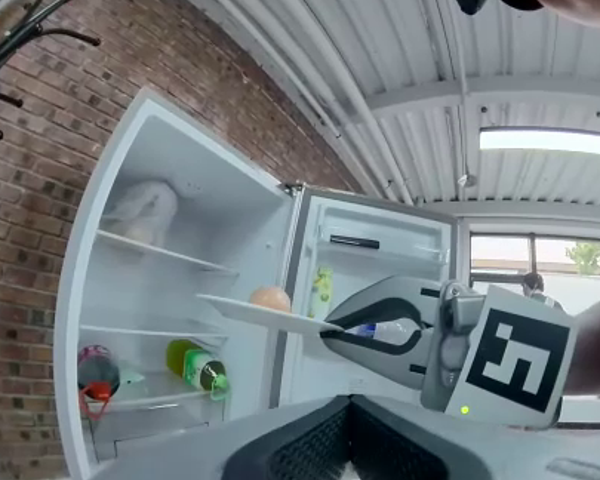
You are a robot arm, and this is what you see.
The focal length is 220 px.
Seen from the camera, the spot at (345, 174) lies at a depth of 2.29 m.
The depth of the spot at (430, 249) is 0.57 m.
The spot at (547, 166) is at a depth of 1.50 m.
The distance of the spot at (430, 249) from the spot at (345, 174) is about 1.86 m.
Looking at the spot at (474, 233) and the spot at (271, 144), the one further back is the spot at (474, 233).
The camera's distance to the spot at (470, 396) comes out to 0.08 m.
